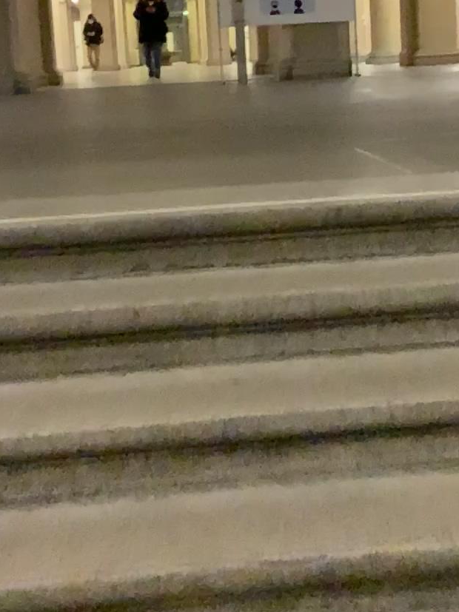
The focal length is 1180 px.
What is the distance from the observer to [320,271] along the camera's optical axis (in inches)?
105

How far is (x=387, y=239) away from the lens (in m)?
2.80

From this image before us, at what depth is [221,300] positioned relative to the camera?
2612 millimetres

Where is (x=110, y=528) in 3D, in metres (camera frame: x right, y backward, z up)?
(-0.20, -2.09, -0.38)

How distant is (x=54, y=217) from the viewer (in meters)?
2.86

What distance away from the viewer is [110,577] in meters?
2.00

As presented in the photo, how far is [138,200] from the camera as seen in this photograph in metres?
2.97

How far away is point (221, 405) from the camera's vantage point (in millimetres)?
2310

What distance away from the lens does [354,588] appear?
2.06 m

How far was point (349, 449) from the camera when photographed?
7.44 feet
